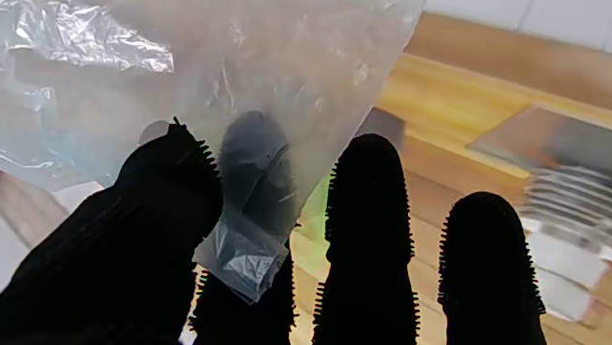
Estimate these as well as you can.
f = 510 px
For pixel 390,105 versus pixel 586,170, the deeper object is pixel 390,105.
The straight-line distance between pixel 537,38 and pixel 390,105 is 105mm.
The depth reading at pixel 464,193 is 376mm.
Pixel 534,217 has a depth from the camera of 349mm.
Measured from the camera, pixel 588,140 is 340mm away.
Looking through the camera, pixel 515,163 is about 360mm away.
